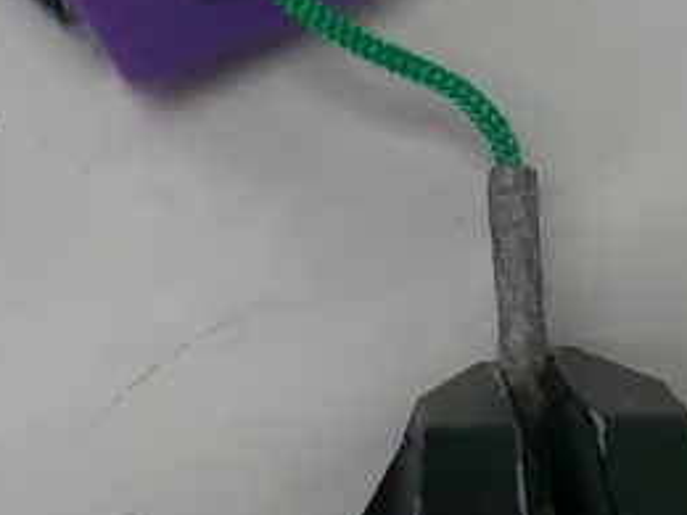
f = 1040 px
Input: Straight-line distance, the surface at (x=284, y=257) to the surface at (x=318, y=297)? In centimeters, please.
Output: 0.5 centimetres
Input: Determine the distance from the surface at (x=254, y=305) to the surface at (x=270, y=54). In centimeters, please.
Output: 2.7 centimetres
Input: What's the depth to the surface at (x=318, y=297)?
(A) 10.1 centimetres
(B) 14.8 centimetres
(C) 6.9 centimetres
Output: A
Input: How far from the camera would you say the surface at (x=577, y=286) is?
(A) 9.9 centimetres
(B) 5.4 centimetres
Output: A
Input: What's the depth to the surface at (x=284, y=257)?
(A) 4.2 centimetres
(B) 10.3 centimetres
(C) 6.6 centimetres
(D) 16.1 centimetres
Output: B
Input: The surface at (x=577, y=286) to the surface at (x=601, y=14), how far?
(A) 1.7 centimetres
(B) 3.0 centimetres
Output: B
